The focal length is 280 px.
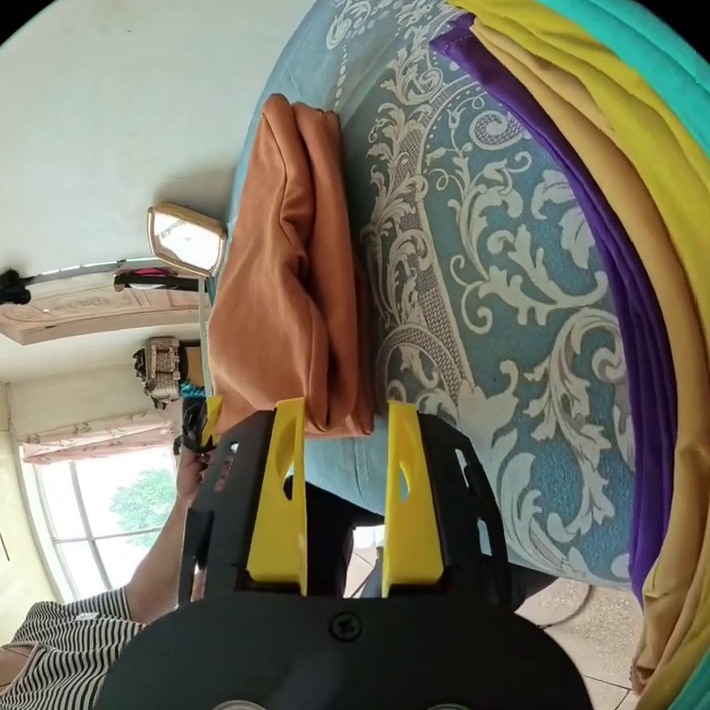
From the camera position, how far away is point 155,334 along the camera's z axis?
2.269m

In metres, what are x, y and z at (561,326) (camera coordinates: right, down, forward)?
(0.096, -0.017, 0.112)

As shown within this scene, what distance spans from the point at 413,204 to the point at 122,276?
1718 millimetres

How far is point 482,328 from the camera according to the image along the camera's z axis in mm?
151

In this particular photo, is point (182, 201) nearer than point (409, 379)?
No

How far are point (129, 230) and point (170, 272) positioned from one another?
1.265 feet

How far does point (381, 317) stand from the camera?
23.8cm

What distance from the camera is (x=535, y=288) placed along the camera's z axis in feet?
0.405

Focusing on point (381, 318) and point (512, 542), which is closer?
point (512, 542)

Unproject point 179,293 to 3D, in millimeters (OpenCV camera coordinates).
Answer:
(-1286, -506, 1849)

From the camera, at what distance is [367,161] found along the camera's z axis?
0.247 m

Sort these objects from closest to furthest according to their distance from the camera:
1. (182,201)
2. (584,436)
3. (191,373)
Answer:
(584,436) → (182,201) → (191,373)

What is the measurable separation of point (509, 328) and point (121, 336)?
298.9 cm

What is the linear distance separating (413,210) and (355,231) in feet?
0.270

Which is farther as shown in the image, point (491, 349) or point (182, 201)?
point (182, 201)

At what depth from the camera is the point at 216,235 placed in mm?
1046

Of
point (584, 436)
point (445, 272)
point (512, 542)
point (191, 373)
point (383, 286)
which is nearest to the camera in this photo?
point (584, 436)

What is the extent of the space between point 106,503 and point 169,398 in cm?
181.0

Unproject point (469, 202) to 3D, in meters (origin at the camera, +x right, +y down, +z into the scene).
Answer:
(0.069, -0.096, 0.156)

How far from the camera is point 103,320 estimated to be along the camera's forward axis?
181.5cm

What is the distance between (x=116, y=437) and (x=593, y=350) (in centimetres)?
378.7

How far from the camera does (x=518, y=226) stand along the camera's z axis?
0.424 ft

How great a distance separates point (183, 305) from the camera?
2105mm
